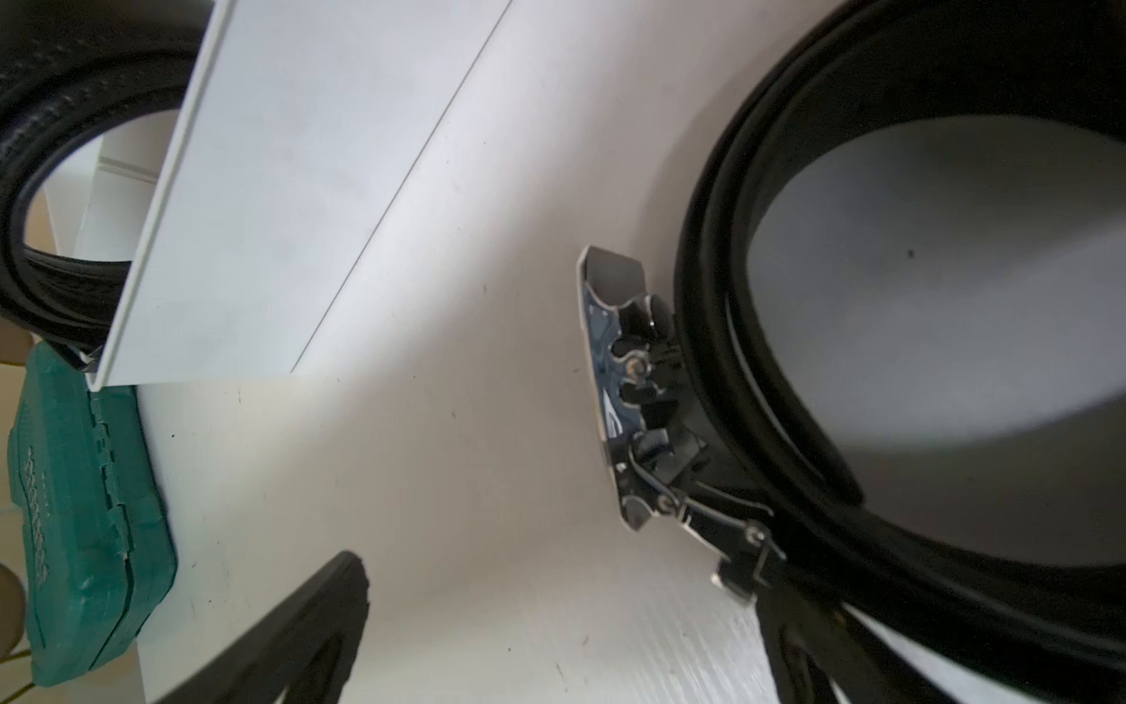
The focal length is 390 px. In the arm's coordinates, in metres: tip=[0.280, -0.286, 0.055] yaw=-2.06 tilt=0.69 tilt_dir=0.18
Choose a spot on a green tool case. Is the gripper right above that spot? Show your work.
Green tool case: at (99, 553)
Going straight down, the gripper lands at: (618, 514)
Error right in the image ~ -0.383 m
Error up in the image ~ -0.077 m
Image right, in the arm's axes = (cos(yaw), sin(yaw)) = (cos(-2.06), sin(-2.06)) = (-0.470, -0.883)
Image up, in the arm's axes = (-sin(yaw), cos(yaw)) = (0.883, -0.470)
Move = error right * image right + error up * image up = -0.383 * (-0.470, -0.883) + (-0.077) * (0.883, -0.470) = (0.112, 0.374) m
Goal = tip + move = (0.280, -0.286) + (0.112, 0.374) = (0.392, 0.088) m
Distance to move = sqrt(0.112**2 + 0.374**2) = 0.390 m
Lined up (within 0.02 m)? 0.390 >= 0.02, so no
